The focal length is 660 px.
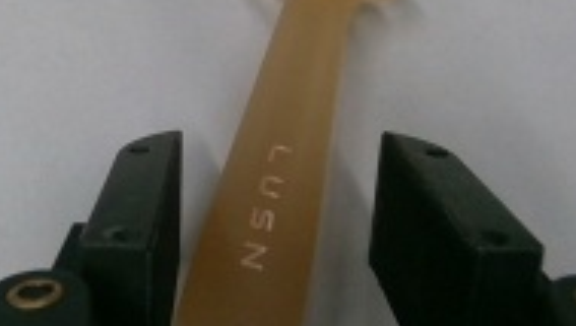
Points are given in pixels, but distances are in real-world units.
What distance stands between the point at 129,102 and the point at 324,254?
0.042 m

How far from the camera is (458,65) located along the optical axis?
0.123 m

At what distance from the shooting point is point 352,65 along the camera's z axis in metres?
0.121

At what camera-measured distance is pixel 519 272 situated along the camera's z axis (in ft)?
0.227

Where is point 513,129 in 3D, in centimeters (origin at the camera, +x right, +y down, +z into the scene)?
(3.9, -0.6, 12.0)

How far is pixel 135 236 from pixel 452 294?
0.112 feet

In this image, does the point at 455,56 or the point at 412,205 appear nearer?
the point at 412,205

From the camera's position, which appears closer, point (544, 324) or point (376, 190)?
point (544, 324)

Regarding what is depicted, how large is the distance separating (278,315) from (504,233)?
0.035 meters

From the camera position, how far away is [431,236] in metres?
0.077

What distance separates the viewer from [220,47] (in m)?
0.119

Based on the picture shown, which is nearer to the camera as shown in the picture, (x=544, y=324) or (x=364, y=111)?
(x=544, y=324)

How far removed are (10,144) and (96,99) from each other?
0.017 metres

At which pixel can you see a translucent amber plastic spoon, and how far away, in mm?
(275, 214), 98 mm

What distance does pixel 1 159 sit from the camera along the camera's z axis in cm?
10.9

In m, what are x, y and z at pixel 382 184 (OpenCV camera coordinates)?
(0.013, 0.003, 0.095)

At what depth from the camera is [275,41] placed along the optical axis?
11.1 centimetres

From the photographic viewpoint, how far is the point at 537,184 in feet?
0.385
